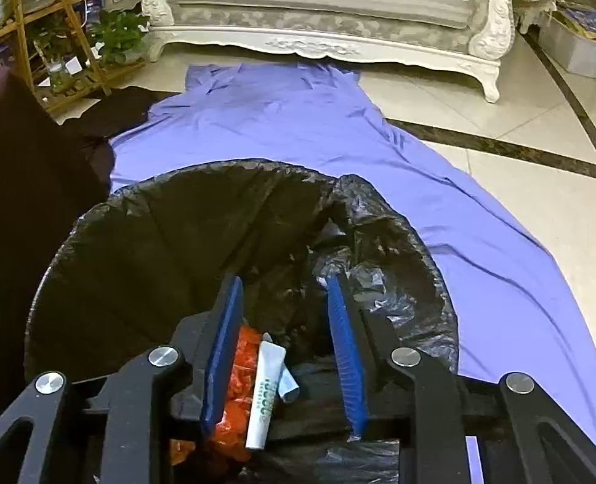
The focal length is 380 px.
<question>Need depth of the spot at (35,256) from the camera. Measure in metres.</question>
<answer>about 0.25 metres</answer>
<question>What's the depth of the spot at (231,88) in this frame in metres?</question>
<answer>about 1.39 metres</answer>
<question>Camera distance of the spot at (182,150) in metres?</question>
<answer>about 1.16 metres</answer>
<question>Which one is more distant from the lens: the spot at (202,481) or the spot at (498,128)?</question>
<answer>the spot at (498,128)</answer>
